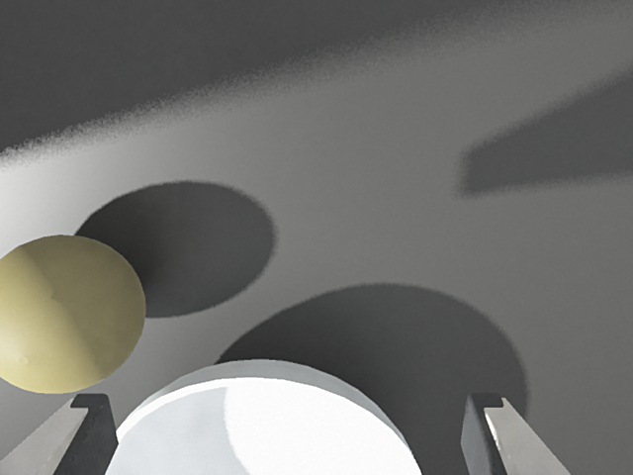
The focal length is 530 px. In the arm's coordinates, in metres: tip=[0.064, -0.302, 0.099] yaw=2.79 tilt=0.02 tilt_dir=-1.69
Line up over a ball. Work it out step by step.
Ball: pixel (66, 314)
Where the gripper would land: (303, 256)
Error right in the picture ≈ -0.074 m
Error up in the picture ≈ 0.004 m
Picture right, in the arm's axes = (cos(yaw), sin(yaw)) = (cos(2.79), sin(2.79)) = (-0.939, 0.344)
Picture up, in the arm's axes = (-sin(yaw), cos(yaw)) = (-0.344, -0.939)
Move = error right × picture right + error up × picture up = -0.074 × (-0.939, 0.344) + 0.004 × (-0.344, -0.939) = (0.068, -0.029) m
Goal = tip + move = (0.064, -0.302) + (0.068, -0.029) = (0.132, -0.331) m
Distance to move = √(0.068² + (-0.029)²) = 0.074 m
Lined up before the move (within 0.02 m)? 0.074 ≥ 0.02, so no
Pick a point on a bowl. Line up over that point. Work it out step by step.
Bowl: pixel (260, 427)
Where the gripper would land: (303, 256)
Error right in the picture ≈ -0.022 m
Error up in the picture ≈ -0.085 m
Picture right, in the arm's axes = (cos(yaw), sin(yaw)) = (cos(2.79), sin(2.79)) = (-0.939, 0.344)
Picture up, in the arm's axes = (-sin(yaw), cos(yaw)) = (-0.344, -0.939)
Move = error right × picture right + error up × picture up = -0.022 × (-0.939, 0.344) + (-0.085) × (-0.344, -0.939) = (0.050, 0.072) m
Goal = tip + move = (0.064, -0.302) + (0.050, 0.072) = (0.114, -0.230) m
Distance to move = √(0.050² + 0.072²) = 0.088 m
Lined up before the move (within 0.02 m)? 0.088 ≥ 0.02, so no
